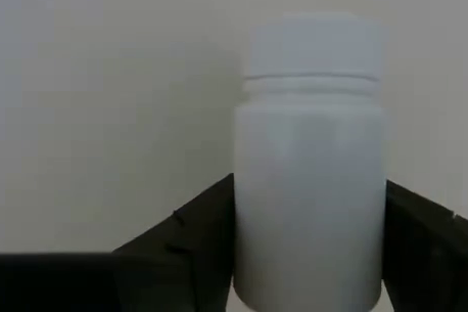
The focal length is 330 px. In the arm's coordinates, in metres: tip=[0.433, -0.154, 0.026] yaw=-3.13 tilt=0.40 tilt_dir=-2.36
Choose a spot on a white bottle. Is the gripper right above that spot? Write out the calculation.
White bottle: pixel (313, 163)
Spot straight below the gripper: (300, 185)
Gap right in the image ≈ -0.010 m, ignoring height (the point only appears right of the landing spot because of the viewpoint)
Gap up in the image ≈ 0.013 m
Image right, in the arm's axes = (cos(yaw), sin(yaw)) = (cos(-3.13), sin(-3.13)) = (-1.000, -0.012)
Image up, in the arm's axes = (-sin(yaw), cos(yaw)) = (0.012, -1.000)
Move = gap right × image right + gap up × image up = -0.010 × (-1.000, -0.012) + 0.013 × (0.012, -1.000) = (0.010, -0.013) m
New position = tip + move = (0.433, -0.154) + (0.010, -0.013) = (0.443, -0.167) m
Distance to move = √(0.010² + (-0.013)²) = 0.016 m
Lined up (within 0.02 m)? 0.016 < 0.02, so yes
